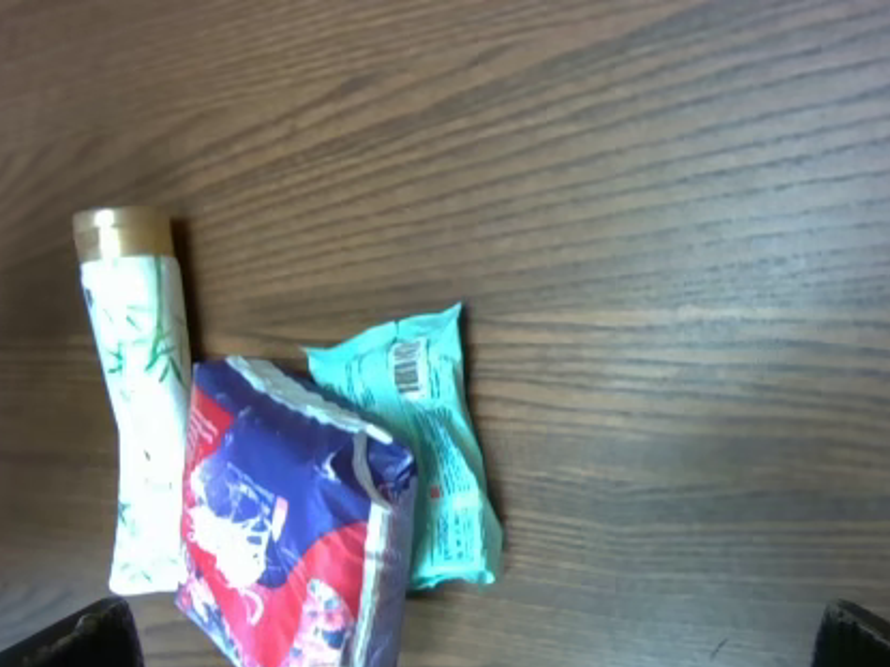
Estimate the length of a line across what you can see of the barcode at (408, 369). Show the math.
Physical size ≈ 2.5 cm
Opposite edges: (407, 342), (410, 398)
Apparent size = √((410 - 407)² + (398 - 342)²) = 56 px
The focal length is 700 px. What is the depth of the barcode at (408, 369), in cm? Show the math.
Depth = focal length × physical size / apparent size = 700 × 2.5 / 56 = 31.2 cm
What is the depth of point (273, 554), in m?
0.265
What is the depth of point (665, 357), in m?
0.289
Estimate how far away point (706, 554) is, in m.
0.287
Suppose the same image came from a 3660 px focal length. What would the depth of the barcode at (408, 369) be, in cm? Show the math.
Depth = focal length × physical size / apparent size = 3660 × 2.5 / 56 = 163.4 cm
